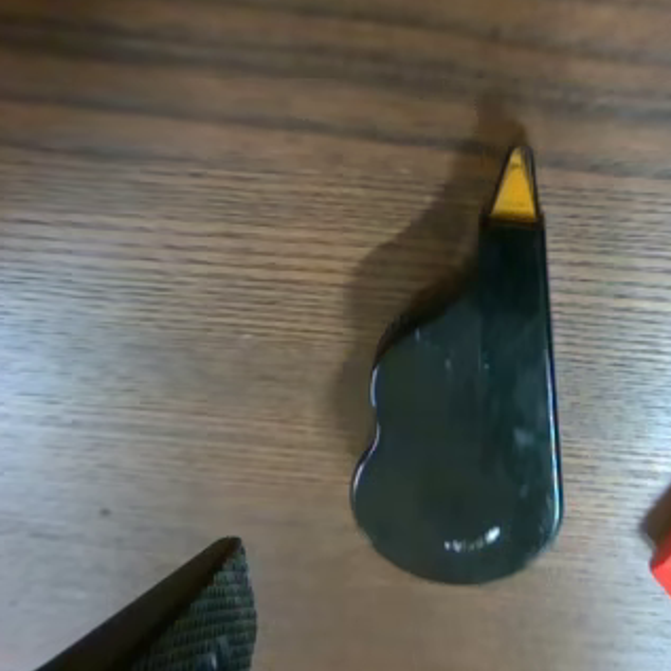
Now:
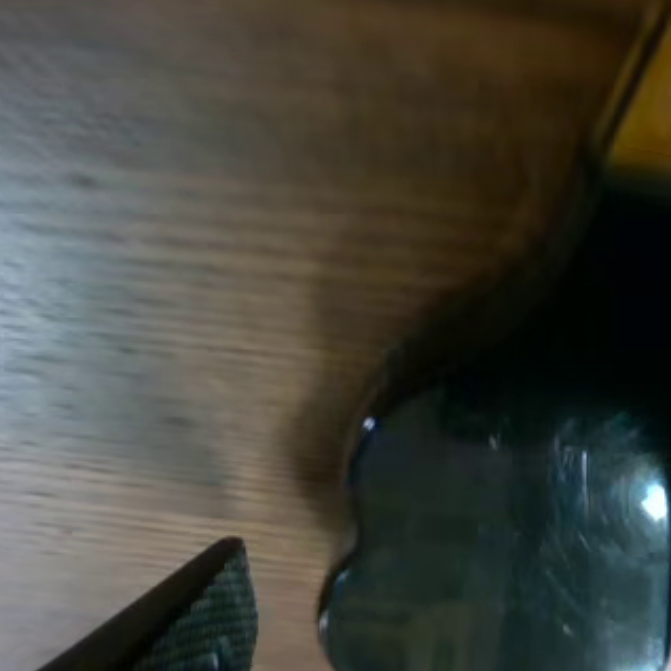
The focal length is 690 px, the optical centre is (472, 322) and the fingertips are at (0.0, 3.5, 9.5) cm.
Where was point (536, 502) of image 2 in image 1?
[474, 407]
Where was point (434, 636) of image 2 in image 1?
[420, 499]
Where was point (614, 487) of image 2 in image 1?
[515, 391]
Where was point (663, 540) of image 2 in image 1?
[544, 425]
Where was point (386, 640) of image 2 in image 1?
[393, 501]
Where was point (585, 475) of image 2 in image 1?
[498, 383]
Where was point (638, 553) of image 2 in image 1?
[531, 434]
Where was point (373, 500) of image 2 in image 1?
[384, 408]
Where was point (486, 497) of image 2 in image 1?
[446, 404]
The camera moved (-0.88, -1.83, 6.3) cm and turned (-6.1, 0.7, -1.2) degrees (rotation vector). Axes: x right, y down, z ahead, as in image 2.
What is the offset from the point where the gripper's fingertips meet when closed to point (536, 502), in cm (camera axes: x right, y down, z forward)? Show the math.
In image 1: (474, 407)
Lens distortion: small
Corrected for the turn = (474, 407) rotated by (6.1, -0.7, 1.2) degrees = (465, 333)
Shift in y = 333 - 502 = -169 px
Pixels from centre = 333 - 322 = 11 px
Depth = (focal length · move down - pixels from centre · move ahead) / shift = (690 · (-1.83) - 11 · 6.3) / (-169) = (-1262.7 - 69.3) / (-169) = -1332 / (-169) = 7.9 cm
Right of the camera = (x - centre x) · depth / focal length = (536 - 472) · 7.9 / 690 = 0.7 cm
Down from the camera = (y - centre y) · depth / focal length = (502 - 322) · 7.9 / 690 = 2.1 cm
From the fingertips = (right, down, depth) - fingertips = (0.7, 2.1, 7.9) - (0.0, 3.5, 9.5) = (0.7, -1.4, -1.6) cm
If I closed now, would that point be between the fingertips? no
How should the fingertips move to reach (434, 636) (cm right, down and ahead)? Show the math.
In image 1: (420, 499)
Lens distortion: small
Corrected for the turn = (420, 499) rotated by (6.1, -0.7, 1.2) degrees = (410, 421)
Shift in y = 421 - 636 = -215 px
Pixels from centre = 421 - 322 = 99 px
Depth = (focal length · move down - pixels from centre · move ahead) / shift = (690 · (-1.83) - 99 · 6.3) / (-215) = (-1262.7 - 623.7) / (-215) = -1886.4 / (-215) = 8.8 cm
Right of the camera = (x - centre x) · depth / focal length = (434 - 472) · 8.8 / 690 = -0.5 cm
Down from the camera = (y - centre y) · depth / focal length = (636 - 322) · 8.8 / 690 = 4.0 cm
From the fingertips = (right, down, depth) - fingertips = (-0.5, 4.0, 8.8) - (0.0, 3.5, 9.5) = (-0.5, 0.5, -0.7) cm
If I closed now, would that point be between the fingertips? yes
